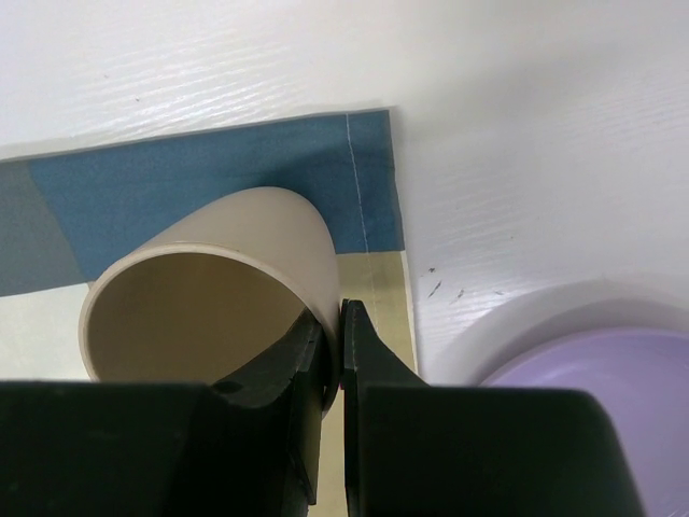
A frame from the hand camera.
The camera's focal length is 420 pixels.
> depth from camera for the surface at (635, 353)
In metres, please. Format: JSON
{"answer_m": 0.241}
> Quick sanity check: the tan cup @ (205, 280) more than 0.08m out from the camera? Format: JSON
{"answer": true}
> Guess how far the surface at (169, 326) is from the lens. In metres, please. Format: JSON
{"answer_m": 0.161}
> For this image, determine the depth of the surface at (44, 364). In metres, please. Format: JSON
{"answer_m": 0.256}
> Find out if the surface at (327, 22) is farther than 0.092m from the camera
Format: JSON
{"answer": true}
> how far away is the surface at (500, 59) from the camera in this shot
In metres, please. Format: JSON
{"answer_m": 0.197}
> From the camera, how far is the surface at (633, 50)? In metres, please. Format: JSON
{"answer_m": 0.194}
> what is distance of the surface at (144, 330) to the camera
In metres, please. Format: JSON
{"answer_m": 0.150}
